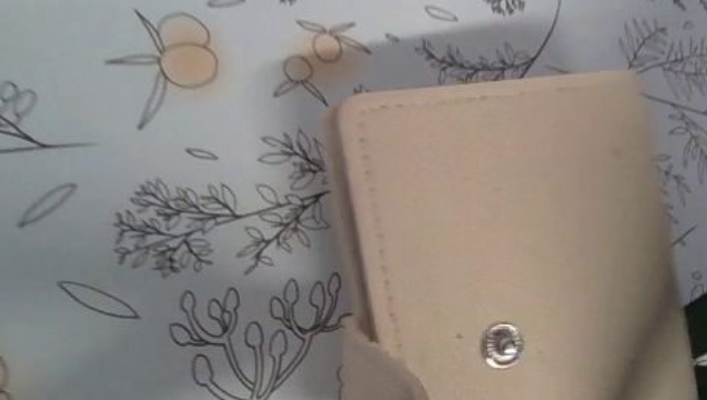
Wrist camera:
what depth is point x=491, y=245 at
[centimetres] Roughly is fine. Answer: 14 centimeters.
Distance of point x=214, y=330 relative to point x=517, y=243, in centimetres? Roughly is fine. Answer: 6 centimeters.
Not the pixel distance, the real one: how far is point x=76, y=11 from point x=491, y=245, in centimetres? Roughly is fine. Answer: 9 centimeters.
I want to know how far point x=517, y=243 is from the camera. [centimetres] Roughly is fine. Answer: 14 centimeters.
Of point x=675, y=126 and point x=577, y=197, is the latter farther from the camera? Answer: No.
